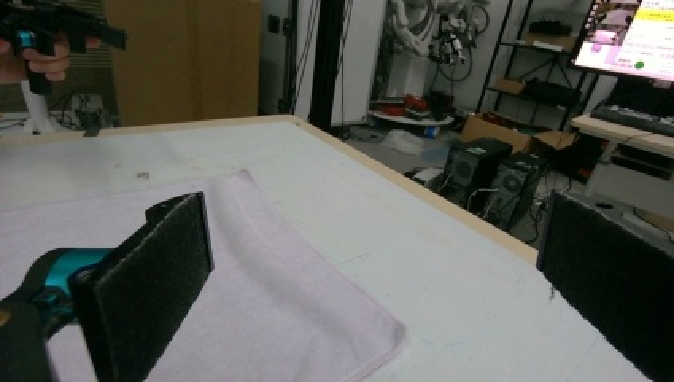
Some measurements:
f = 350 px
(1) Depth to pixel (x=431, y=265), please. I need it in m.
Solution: 0.388 m.
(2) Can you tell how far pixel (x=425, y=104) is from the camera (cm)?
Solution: 323.7 cm.
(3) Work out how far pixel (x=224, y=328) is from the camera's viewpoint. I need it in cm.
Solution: 28.0 cm.
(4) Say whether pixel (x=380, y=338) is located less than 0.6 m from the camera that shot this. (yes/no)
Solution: Yes.
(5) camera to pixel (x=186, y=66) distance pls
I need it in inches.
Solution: 73.4 in.
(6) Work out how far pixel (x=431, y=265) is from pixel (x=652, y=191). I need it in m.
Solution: 1.651 m.
